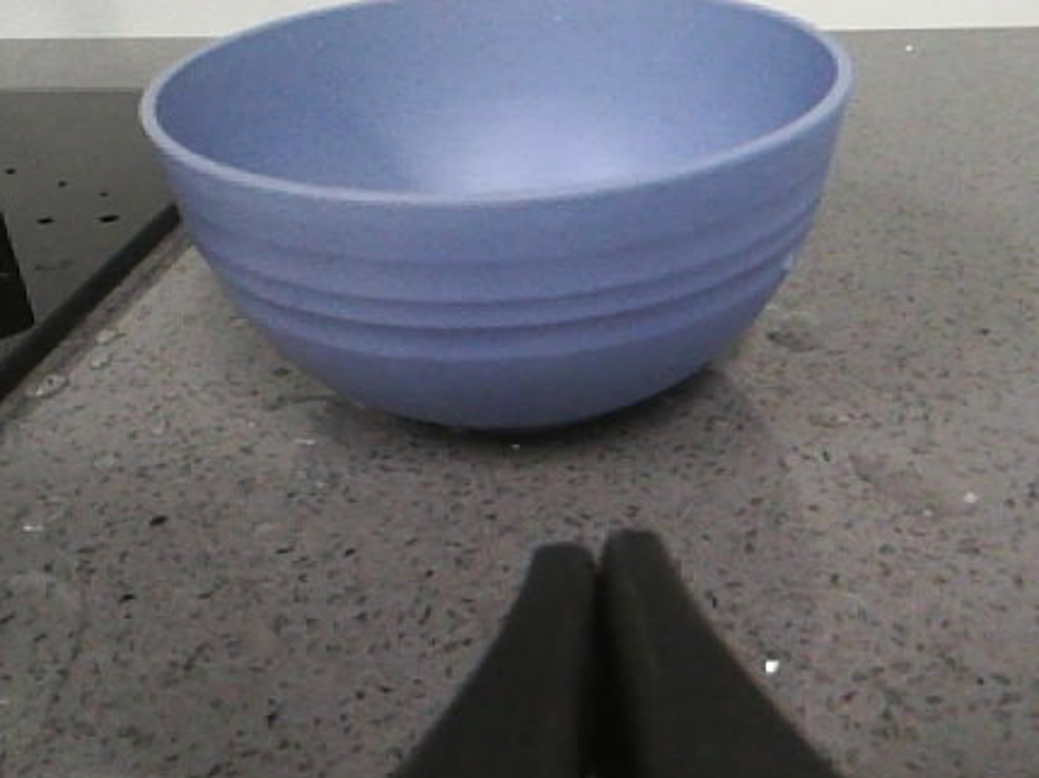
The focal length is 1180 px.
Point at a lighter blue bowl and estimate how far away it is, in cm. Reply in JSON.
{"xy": [496, 206], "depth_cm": 19.0}
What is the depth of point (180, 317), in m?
0.319
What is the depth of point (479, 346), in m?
0.210
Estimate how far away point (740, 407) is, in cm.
26.9
